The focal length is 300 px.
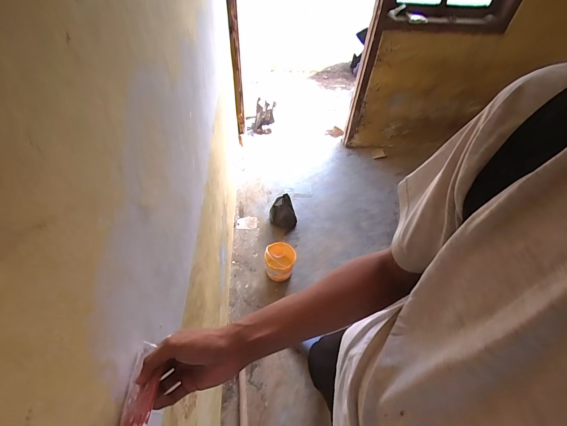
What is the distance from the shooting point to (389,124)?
2.196 m

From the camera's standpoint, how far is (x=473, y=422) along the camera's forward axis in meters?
0.245

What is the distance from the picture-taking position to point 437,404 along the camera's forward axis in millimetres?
280

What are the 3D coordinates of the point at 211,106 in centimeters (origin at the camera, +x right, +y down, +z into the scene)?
(-23.3, -34.4, 96.9)

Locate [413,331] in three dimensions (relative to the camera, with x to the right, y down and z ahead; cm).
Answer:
(14.5, 13.2, 33.6)

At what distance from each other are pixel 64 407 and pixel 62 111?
272 millimetres

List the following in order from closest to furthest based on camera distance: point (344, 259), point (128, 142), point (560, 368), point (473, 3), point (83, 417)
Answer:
point (560, 368)
point (83, 417)
point (128, 142)
point (344, 259)
point (473, 3)

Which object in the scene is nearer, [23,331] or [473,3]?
[23,331]

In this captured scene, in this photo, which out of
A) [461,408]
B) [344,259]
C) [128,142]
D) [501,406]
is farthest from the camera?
[344,259]

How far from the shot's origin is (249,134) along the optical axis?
224.9 centimetres

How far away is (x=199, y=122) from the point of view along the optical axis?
33.16 inches

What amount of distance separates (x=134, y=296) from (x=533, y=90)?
493 millimetres

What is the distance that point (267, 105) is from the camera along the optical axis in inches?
88.32

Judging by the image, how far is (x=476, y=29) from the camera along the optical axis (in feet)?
6.235

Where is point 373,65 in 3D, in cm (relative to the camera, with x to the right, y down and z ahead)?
(54.9, -90.2, 183.9)

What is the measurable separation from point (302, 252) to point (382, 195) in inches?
28.47

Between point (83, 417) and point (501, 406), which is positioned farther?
point (83, 417)

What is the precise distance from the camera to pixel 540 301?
0.620ft

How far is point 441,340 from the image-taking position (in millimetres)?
291

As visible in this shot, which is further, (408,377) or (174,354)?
(174,354)

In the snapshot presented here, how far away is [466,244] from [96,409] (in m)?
0.409

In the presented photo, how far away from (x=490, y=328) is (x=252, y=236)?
1575mm

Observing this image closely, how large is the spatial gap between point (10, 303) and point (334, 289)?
13.40 inches
